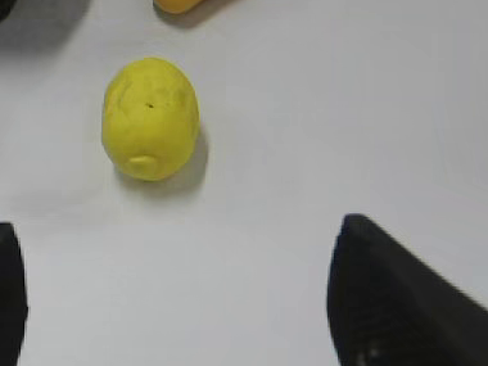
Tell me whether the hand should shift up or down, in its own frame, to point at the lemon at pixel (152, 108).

Move the gripper down.

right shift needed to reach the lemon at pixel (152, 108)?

No.

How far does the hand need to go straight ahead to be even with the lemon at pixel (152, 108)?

Something like 8.7 inches.

